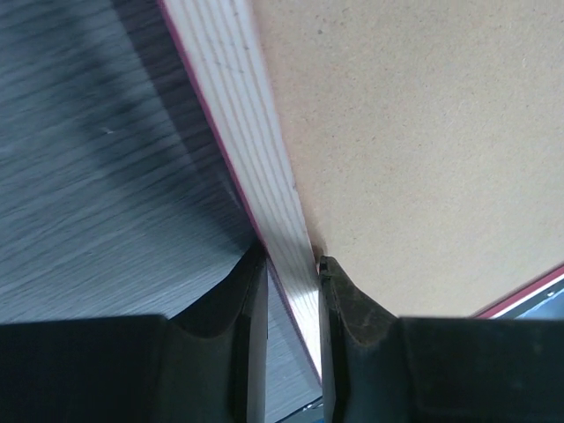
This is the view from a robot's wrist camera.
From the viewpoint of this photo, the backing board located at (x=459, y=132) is 5.8 inches away.
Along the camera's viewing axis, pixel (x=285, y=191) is 5.0 inches out.
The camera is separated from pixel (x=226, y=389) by 2.6 inches.
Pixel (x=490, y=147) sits 6.4 inches from the camera.
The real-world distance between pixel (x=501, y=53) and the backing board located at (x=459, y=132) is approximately 1.2 inches.
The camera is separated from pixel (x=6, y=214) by 3.9 inches.
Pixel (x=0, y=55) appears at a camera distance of 3.0 inches.
